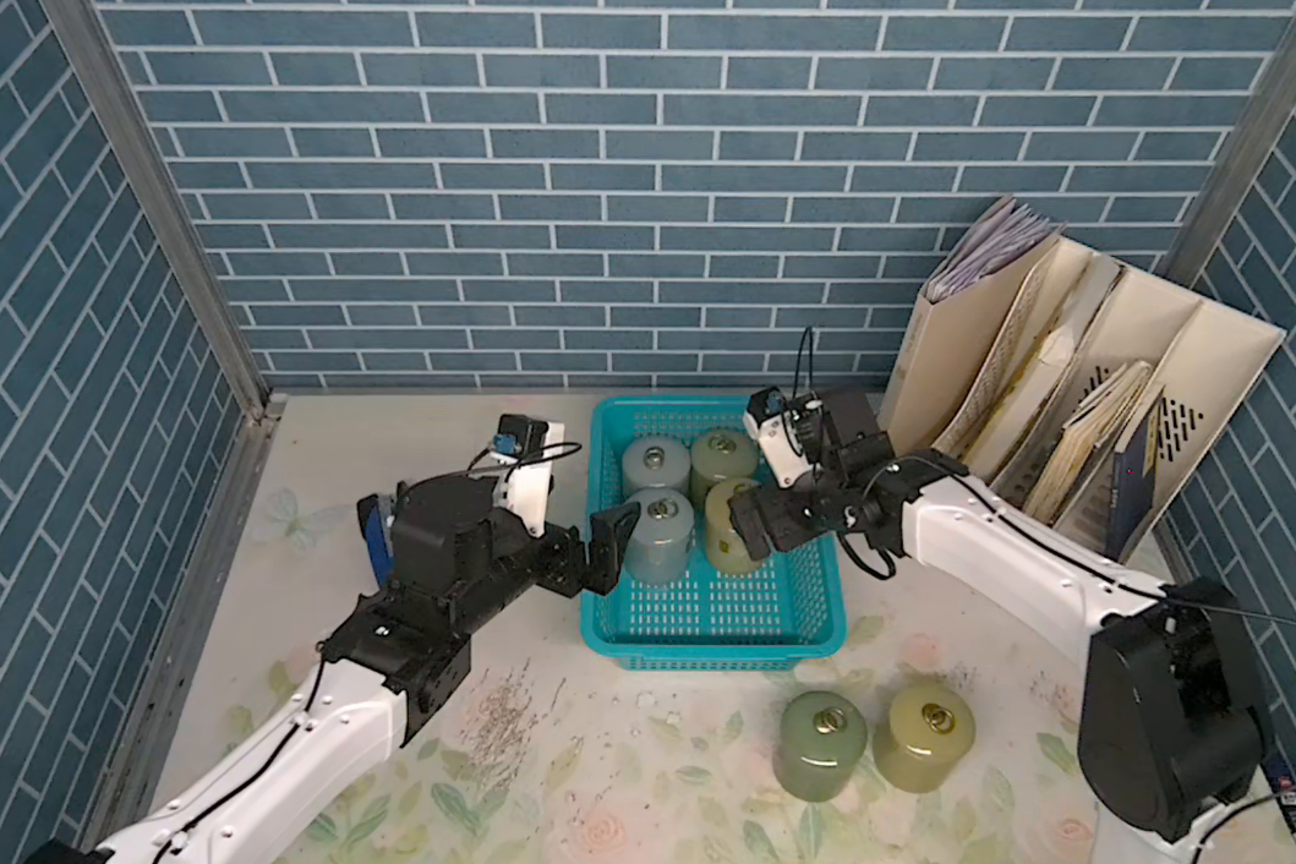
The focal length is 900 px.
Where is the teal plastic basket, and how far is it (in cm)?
(613, 425), 108.7 cm
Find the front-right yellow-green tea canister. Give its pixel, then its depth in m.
(923, 738), 0.839 m
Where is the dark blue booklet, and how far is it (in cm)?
(1132, 497), 97.8 cm
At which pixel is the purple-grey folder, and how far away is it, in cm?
(1011, 228), 99.1 cm
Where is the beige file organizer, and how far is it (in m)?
(1076, 384), 1.095 m
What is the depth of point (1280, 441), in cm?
95.4
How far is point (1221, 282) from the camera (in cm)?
105.9
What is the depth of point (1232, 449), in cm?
102.7
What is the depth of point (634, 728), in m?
0.93
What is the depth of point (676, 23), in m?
0.89
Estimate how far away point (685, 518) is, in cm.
99.1
